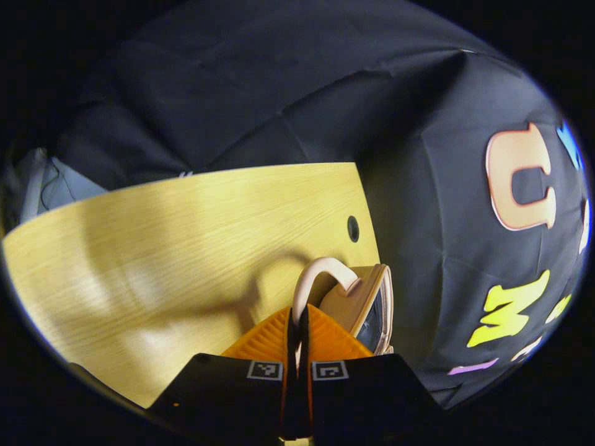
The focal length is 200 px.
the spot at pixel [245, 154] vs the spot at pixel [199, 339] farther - The spot at pixel [245, 154].
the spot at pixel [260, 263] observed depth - 6.8 inches.
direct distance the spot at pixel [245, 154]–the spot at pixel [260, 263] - 21.9 inches.
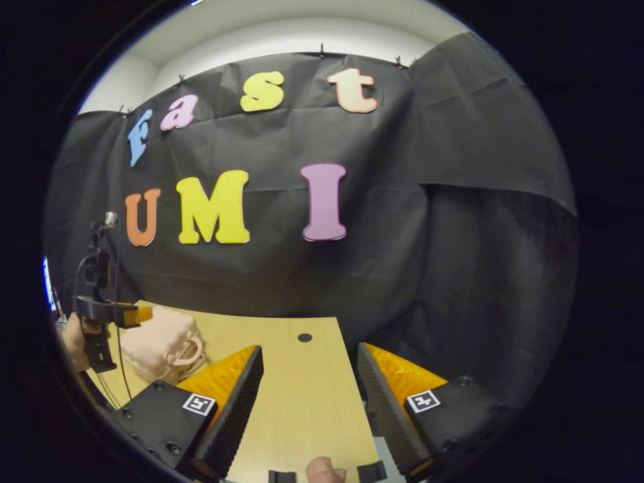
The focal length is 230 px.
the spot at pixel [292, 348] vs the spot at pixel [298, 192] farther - The spot at pixel [298, 192].
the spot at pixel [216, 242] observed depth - 32.0 inches.
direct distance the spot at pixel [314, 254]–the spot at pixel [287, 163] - 15.7 inches.
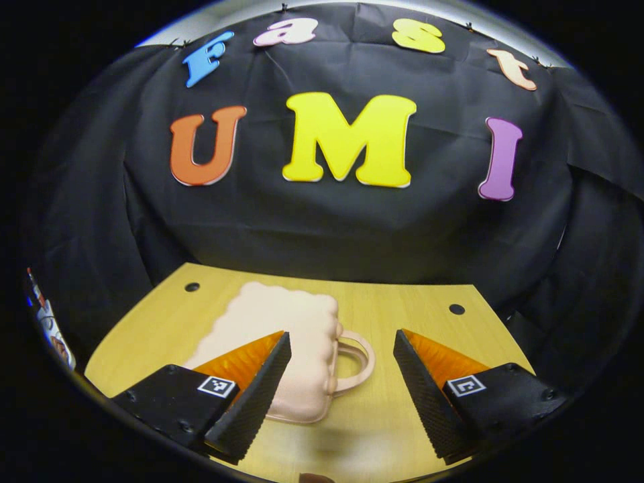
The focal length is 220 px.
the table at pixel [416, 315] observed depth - 19.3 inches.
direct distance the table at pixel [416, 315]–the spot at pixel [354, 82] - 28.3 inches.
